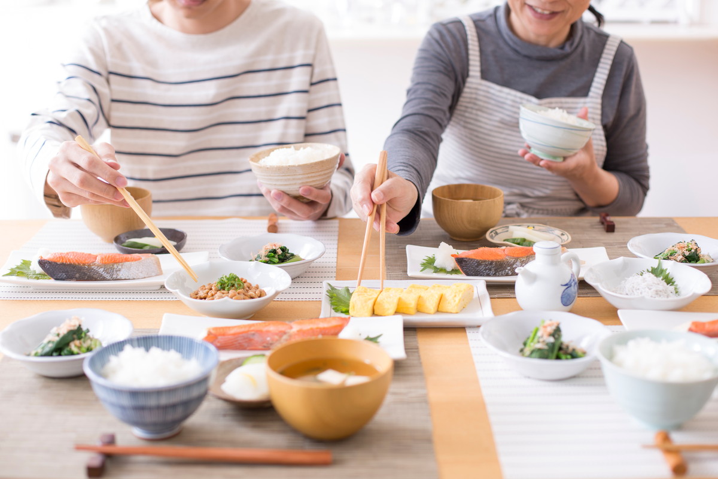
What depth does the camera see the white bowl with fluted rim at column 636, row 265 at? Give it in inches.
approximately 44.4 in
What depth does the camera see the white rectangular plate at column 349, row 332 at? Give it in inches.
approximately 38.0 in
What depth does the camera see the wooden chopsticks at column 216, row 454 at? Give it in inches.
approximately 31.8 in
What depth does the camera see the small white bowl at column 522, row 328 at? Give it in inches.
approximately 38.1 in
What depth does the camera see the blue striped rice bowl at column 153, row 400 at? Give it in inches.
approximately 31.6 in
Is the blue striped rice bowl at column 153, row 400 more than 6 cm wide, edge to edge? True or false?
true
